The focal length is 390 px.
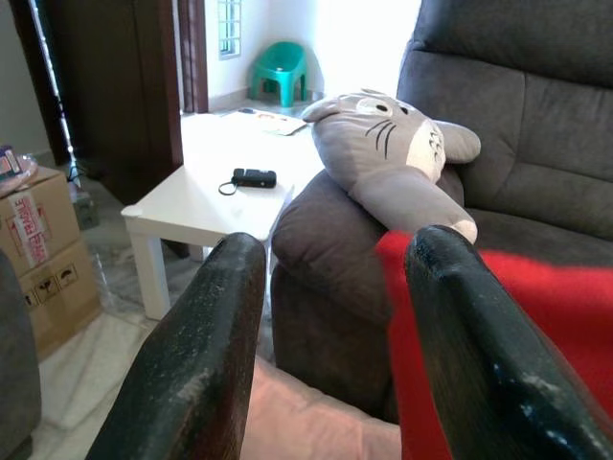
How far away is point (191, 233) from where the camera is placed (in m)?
0.885

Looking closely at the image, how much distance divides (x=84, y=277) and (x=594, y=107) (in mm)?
1275

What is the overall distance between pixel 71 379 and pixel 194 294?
3.461 feet

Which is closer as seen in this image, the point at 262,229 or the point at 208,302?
the point at 208,302

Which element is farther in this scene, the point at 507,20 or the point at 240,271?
the point at 507,20

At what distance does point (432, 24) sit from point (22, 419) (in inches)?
46.27

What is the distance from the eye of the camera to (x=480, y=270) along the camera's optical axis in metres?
0.074

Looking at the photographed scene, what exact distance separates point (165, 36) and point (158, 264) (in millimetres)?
569

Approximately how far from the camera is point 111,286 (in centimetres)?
118.0

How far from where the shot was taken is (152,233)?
0.907m

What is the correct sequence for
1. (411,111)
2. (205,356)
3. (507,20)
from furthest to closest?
(507,20) > (411,111) > (205,356)

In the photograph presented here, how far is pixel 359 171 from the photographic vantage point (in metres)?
0.554

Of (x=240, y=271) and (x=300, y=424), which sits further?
(x=300, y=424)

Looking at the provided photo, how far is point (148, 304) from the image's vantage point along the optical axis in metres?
1.056

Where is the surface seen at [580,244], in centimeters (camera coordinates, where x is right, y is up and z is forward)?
(56.6, -3.7, 81.7)

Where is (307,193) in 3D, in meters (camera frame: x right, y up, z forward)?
(-0.006, 0.054, 0.616)

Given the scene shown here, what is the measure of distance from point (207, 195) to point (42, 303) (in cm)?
45.2

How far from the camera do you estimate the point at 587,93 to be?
862mm

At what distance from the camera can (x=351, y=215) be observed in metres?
0.550

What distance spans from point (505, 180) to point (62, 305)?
1.103 metres

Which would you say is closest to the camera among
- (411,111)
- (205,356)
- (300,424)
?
(205,356)

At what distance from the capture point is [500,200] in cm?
91.5

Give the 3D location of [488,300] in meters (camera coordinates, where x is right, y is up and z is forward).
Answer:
(0.030, -0.012, 0.065)
